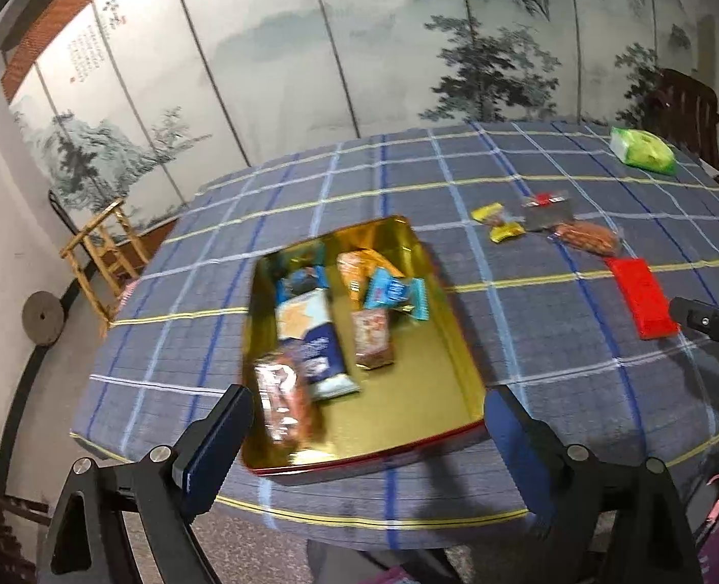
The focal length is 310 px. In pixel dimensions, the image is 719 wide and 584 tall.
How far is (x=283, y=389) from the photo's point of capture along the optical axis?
0.236m

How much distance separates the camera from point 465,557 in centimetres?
55.2

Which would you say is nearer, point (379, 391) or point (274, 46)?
point (379, 391)

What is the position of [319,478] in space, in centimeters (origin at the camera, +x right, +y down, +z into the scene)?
(-3.0, 13.6, 19.9)

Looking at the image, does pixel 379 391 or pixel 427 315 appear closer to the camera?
pixel 379 391

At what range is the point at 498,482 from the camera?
179 millimetres

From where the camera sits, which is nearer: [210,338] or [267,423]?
[267,423]

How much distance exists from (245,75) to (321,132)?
0.407 m

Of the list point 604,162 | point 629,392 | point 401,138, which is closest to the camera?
point 629,392

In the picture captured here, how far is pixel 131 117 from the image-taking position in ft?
3.460

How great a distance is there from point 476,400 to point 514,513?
9.3 centimetres

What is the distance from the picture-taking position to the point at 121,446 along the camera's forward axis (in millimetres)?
262

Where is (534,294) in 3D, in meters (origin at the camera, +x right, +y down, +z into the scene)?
(0.177, 0.001, 0.281)

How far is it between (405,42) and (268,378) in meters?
1.168

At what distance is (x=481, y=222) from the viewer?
373mm

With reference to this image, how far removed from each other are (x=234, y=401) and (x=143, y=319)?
44.0cm

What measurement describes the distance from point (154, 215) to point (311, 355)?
5.779ft

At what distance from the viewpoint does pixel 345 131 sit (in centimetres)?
114.9

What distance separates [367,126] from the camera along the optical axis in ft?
3.698

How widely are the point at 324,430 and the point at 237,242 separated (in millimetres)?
356

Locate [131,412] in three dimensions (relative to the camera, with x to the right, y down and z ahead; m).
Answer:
(-0.287, 0.147, 0.294)

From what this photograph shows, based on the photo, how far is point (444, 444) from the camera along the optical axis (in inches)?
7.18

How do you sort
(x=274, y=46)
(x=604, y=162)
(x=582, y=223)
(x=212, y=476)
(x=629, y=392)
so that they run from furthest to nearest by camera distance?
(x=274, y=46) → (x=604, y=162) → (x=582, y=223) → (x=629, y=392) → (x=212, y=476)
